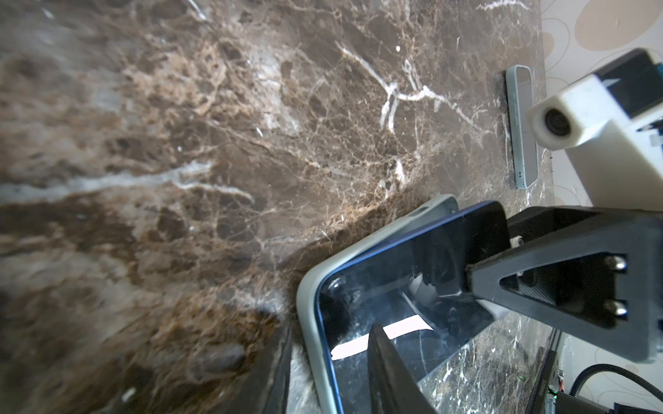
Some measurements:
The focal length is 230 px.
Q1. With only the camera's flash as light, would the light-blue phone at (519, 74) receive less flash light than the blue phone at (399, 288)?
A) yes
B) no
A1. A) yes

Q2. Under the convention that brightness falls off with distance from the lens in a depth image, which object shows up more brightly, the light-blue phone at (519, 74) or the blue phone at (399, 288)?
A) the blue phone
B) the light-blue phone
A2. A) the blue phone

Q3. Which has fewer pixel columns between it and the image's right edge: the light-blue phone at (519, 74) or the blue phone at (399, 288)?
A) the light-blue phone
B) the blue phone
A3. A) the light-blue phone

Q4. Suppose the blue phone at (399, 288) gets towed away from the light-blue phone at (519, 74). Which side of the blue phone at (399, 288) is at the back, left or right?
A) right
B) left
A4. A) right

